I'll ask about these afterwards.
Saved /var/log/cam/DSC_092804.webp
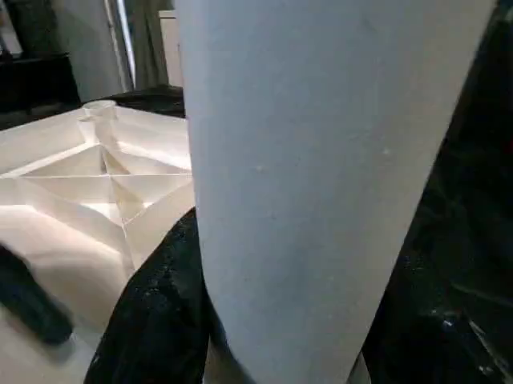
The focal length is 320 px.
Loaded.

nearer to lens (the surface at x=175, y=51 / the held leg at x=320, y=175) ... The held leg at x=320, y=175.
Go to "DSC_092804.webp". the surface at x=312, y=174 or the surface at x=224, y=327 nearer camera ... The surface at x=312, y=174.
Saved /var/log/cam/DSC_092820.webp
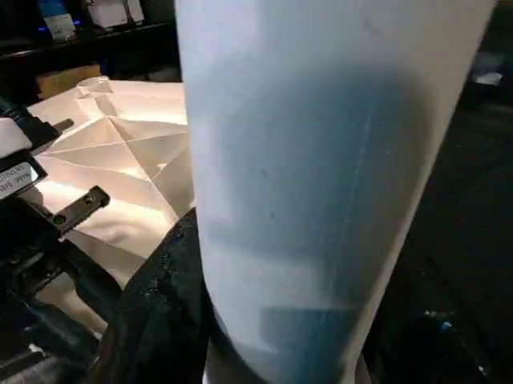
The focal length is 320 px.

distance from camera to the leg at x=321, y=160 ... 4.7 centimetres.
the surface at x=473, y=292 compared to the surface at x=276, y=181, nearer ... The surface at x=276, y=181.
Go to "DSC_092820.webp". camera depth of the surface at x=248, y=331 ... 6.7 centimetres.
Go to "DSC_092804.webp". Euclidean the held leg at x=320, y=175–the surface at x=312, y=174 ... 0.1 centimetres.
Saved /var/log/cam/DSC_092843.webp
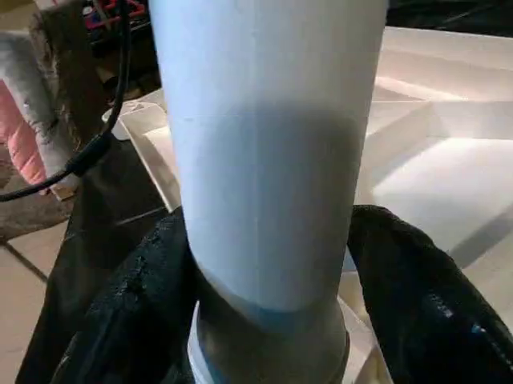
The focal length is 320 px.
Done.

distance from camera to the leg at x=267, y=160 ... 6.0 centimetres.
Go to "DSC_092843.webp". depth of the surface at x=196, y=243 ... 7.7 centimetres.
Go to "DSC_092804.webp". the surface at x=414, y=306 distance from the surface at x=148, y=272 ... 5.5 centimetres.
